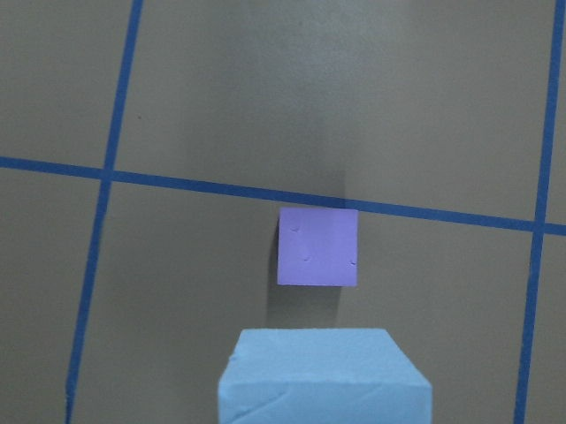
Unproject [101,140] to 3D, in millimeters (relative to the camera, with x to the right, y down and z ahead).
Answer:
(-153, -60, 344)

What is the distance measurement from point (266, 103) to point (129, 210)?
5.76 inches

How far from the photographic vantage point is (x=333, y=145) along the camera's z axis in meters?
0.345

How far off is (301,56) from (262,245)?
0.538 feet

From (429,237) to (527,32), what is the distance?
198mm

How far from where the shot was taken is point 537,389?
33.8cm

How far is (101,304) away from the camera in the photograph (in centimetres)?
33.7

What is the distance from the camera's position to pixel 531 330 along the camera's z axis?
340 mm

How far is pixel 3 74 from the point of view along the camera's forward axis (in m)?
0.345

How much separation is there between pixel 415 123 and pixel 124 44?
0.843 ft

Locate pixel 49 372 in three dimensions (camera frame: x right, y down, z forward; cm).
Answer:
(-19.1, 13.3, 33.4)

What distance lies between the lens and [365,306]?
1.114 ft

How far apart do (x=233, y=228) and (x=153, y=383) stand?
0.471 ft

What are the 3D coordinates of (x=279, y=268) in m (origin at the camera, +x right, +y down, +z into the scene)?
(-0.002, 0.040, 0.280)

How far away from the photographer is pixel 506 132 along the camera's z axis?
1.139 feet

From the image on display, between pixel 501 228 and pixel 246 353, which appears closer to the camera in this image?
pixel 246 353

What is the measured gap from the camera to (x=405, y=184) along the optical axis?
0.345 meters

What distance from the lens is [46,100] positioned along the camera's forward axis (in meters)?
0.344

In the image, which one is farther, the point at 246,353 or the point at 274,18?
the point at 274,18

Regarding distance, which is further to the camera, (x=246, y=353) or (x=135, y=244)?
(x=135, y=244)

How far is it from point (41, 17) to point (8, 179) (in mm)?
142
